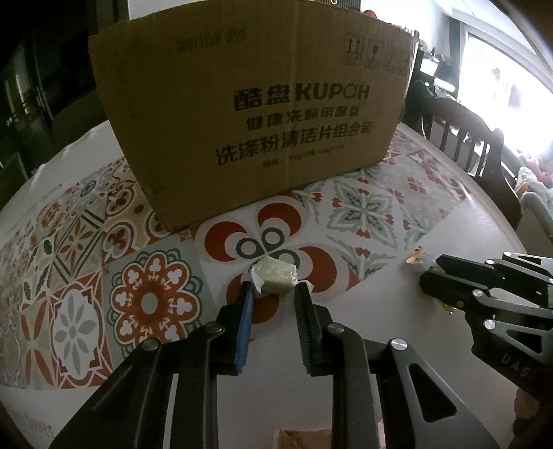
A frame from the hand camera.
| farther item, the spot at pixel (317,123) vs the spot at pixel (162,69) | the spot at pixel (317,123) |
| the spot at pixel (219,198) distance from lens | 0.149 m |
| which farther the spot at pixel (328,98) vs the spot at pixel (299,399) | the spot at pixel (328,98) |
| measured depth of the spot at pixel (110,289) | 0.127 m |
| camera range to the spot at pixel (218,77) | 0.082 m |
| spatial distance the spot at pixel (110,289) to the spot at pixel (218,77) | 0.164 m |
